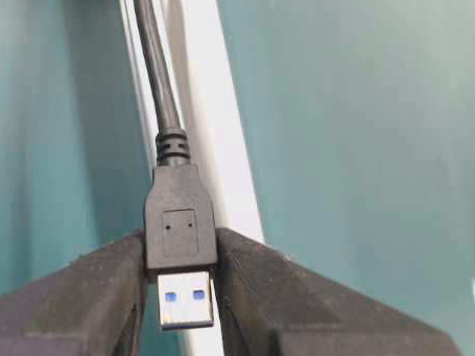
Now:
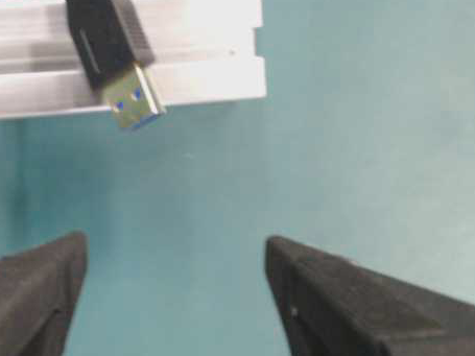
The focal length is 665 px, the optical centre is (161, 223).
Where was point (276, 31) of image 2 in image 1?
out of view
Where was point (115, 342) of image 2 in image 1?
out of view
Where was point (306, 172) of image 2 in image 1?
out of view
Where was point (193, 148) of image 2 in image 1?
out of view
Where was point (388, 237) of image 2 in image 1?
out of view
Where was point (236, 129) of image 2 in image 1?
out of view
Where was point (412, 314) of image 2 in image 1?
on the gripper
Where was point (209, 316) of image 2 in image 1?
out of view
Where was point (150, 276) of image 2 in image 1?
out of view
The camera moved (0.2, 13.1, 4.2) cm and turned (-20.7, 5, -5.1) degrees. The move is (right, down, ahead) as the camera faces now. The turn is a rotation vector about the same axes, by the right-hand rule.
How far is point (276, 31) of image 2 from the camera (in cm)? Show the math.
In image 1: out of view, so can't triangulate
Estimated depth ≈ 21.1 cm
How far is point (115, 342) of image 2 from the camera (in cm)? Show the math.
In image 1: out of view, so can't triangulate
Estimated depth ≈ 21.8 cm
